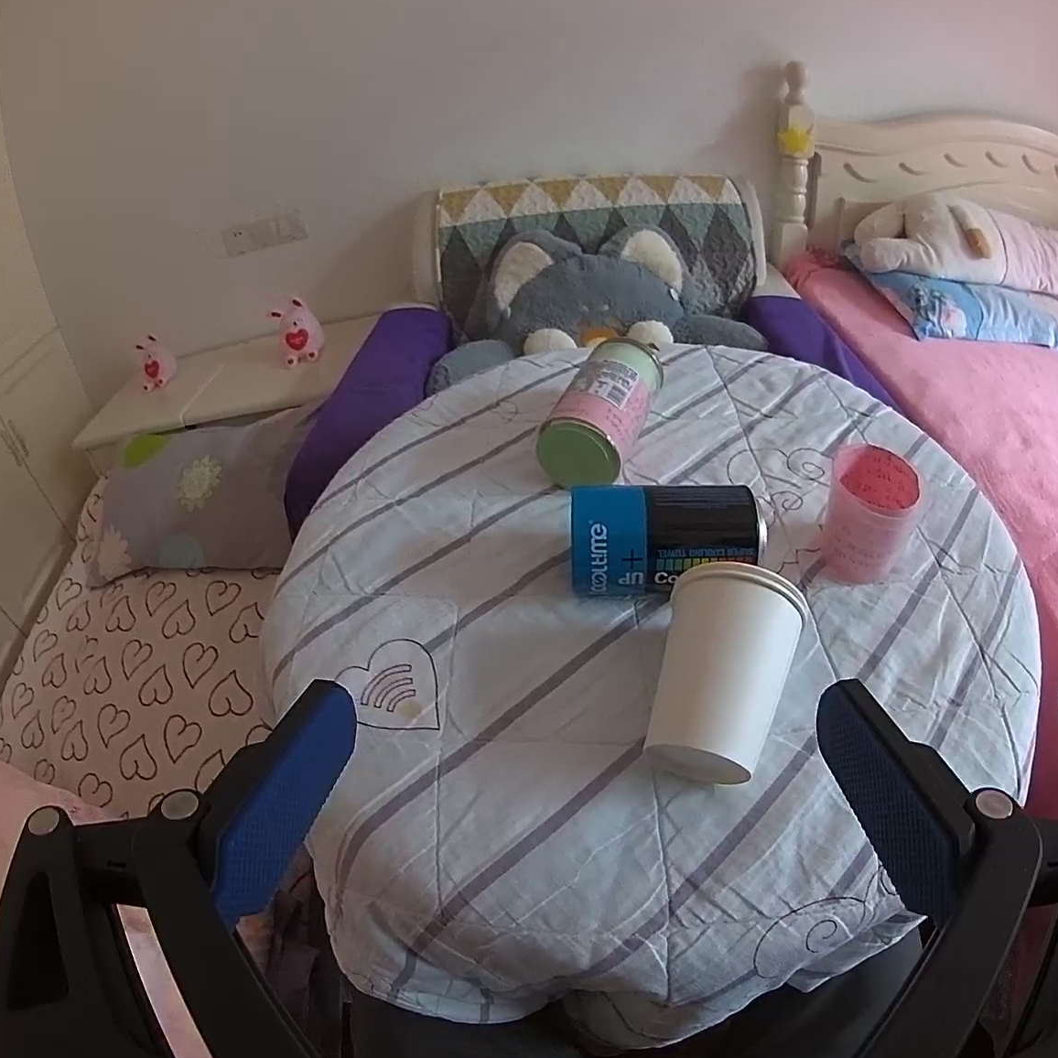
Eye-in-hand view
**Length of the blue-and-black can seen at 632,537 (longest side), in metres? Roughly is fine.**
0.11 m.

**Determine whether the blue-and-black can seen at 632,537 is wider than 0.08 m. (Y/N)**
N.

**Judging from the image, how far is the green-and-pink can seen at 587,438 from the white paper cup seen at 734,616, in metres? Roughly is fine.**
0.18 m.

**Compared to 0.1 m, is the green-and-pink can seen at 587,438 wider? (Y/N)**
N.

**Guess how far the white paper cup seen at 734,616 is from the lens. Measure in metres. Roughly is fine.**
0.26 m.

